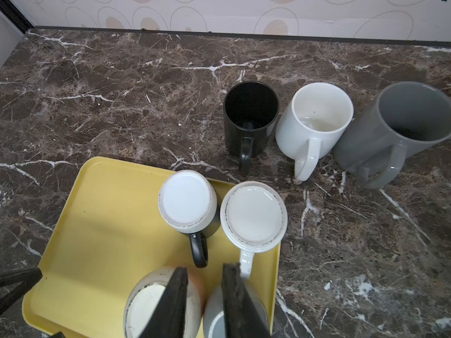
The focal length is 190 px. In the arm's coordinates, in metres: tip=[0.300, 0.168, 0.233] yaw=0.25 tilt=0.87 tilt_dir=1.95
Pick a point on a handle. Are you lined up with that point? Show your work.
Handle: at (397, 156)
Where the gripper would land if lowered vertically: (223, 258)
Offset right in the image ≈ 0.209 m
Offset up in the image ≈ 0.103 m
Image right, in the arm's axes = (cos(yaw), sin(yaw)) = (cos(0.25), sin(0.25)) = (0.969, 0.247)
Image up, in the arm's axes = (-sin(yaw), cos(yaw)) = (-0.247, 0.969)
Move = offset right · image right + offset up · image up = 0.209 · (0.969, 0.247) + 0.103 · (-0.247, 0.969) = (0.177, 0.151) m
Target = tip + move = (0.300, 0.168) + (0.177, 0.151) = (0.477, 0.319) m
Length of the move = √(0.177² + 0.151²) = 0.233 m
Lined up (within 0.02 m)? 0.233 ≥ 0.02, so no
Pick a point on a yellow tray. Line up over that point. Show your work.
Yellow tray: at (113, 241)
Where the gripper would land if lowered vertically: (223, 258)
Offset right in the image ≈ -0.189 m
Offset up in the image ≈ 0.025 m
Image right, in the arm's axes = (cos(yaw), sin(yaw)) = (cos(0.25), sin(0.25)) = (0.969, 0.247)
Image up, in the arm's axes = (-sin(yaw), cos(yaw)) = (-0.247, 0.969)
Move = offset right · image right + offset up · image up = -0.189 · (0.969, 0.247) + 0.025 · (-0.247, 0.969) = (-0.189, -0.022) m
Target = tip + move = (0.300, 0.168) + (-0.189, -0.022) = (0.111, 0.146) m
Length of the move = √((-0.189)² + (-0.022)²) = 0.190 m
Lined up before the move (within 0.02 m)? 0.190 ≥ 0.02, so no
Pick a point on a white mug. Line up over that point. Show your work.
White mug: at (318, 96)
Where the gripper would land if lowered vertically: (223, 258)
Offset right in the image ≈ 0.162 m
Offset up in the image ≈ 0.219 m
Image right, in the arm's axes = (cos(yaw), sin(yaw)) = (cos(0.25), sin(0.25)) = (0.969, 0.247)
Image up, in the arm's axes = (-sin(yaw), cos(yaw)) = (-0.247, 0.969)
Move = offset right · image right + offset up · image up = 0.162 · (0.969, 0.247) + 0.219 · (-0.247, 0.969) = (0.103, 0.252) m
Target = tip + move = (0.300, 0.168) + (0.103, 0.252) = (0.403, 0.420) m
Length of the move = √(0.103² + 0.252²) = 0.272 m
Lined up before the move (within 0.02 m)? 0.272 ≥ 0.02, so no
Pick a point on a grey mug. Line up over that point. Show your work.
Grey mug: at (410, 117)
Where the gripper would land if lowered vertically: (223, 258)
Offset right in the image ≈ 0.261 m
Offset up in the image ≈ 0.162 m
Image right, in the arm's axes = (cos(yaw), sin(yaw)) = (cos(0.25), sin(0.25)) = (0.969, 0.247)
Image up, in the arm's axes = (-sin(yaw), cos(yaw)) = (-0.247, 0.969)
Move = offset right · image right + offset up · image up = 0.261 · (0.969, 0.247) + 0.162 · (-0.247, 0.969) = (0.213, 0.221) m
Target = tip + move = (0.300, 0.168) + (0.213, 0.221) = (0.513, 0.389) m
Length of the move = √(0.213² + 0.221²) = 0.307 m
Lined up before the move (within 0.02 m)? 0.307 ≥ 0.02, so no
